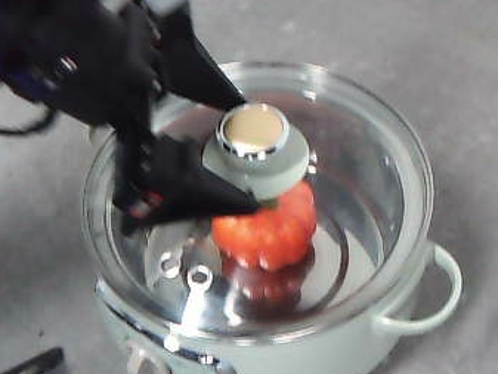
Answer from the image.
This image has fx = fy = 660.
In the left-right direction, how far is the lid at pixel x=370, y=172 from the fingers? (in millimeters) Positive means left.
-52

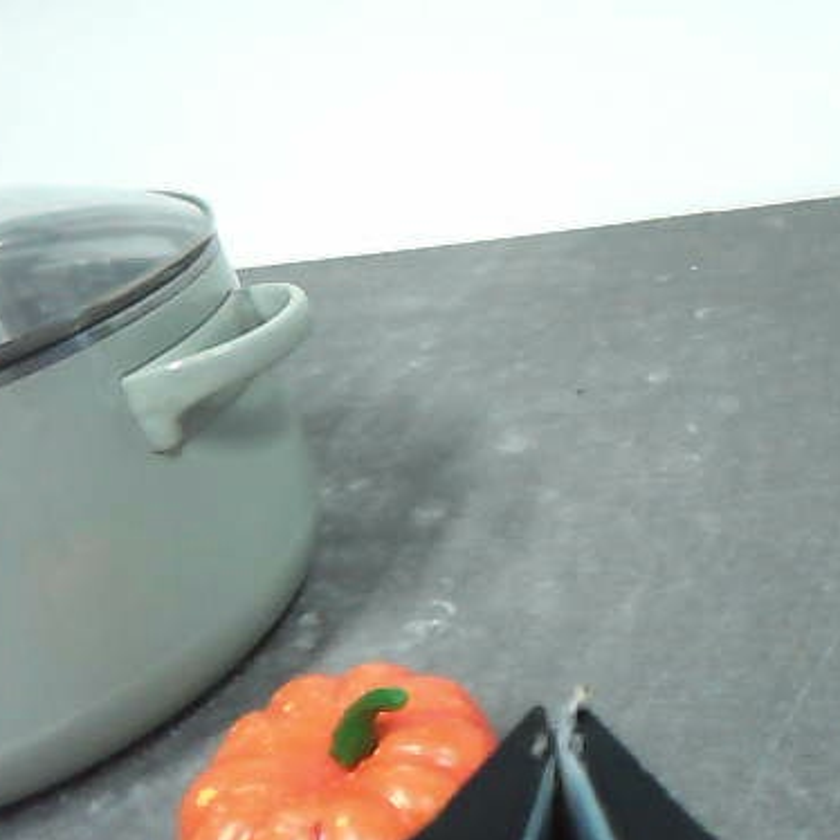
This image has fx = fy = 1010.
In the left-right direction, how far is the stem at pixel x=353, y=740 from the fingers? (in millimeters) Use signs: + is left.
48

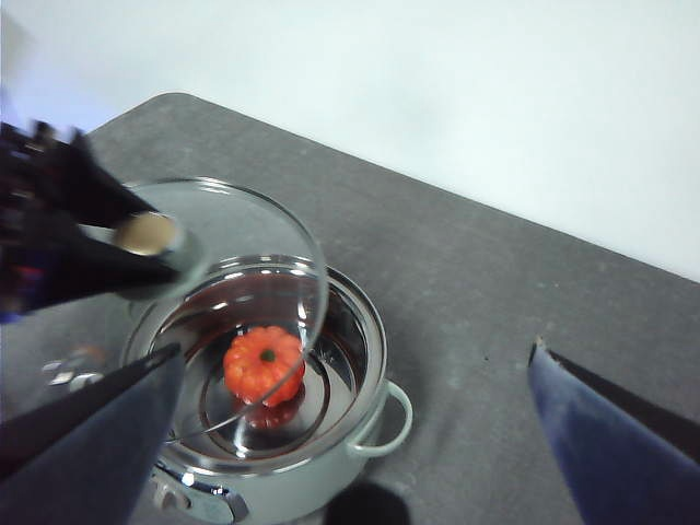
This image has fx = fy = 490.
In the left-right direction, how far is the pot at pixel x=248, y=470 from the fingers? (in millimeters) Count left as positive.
82

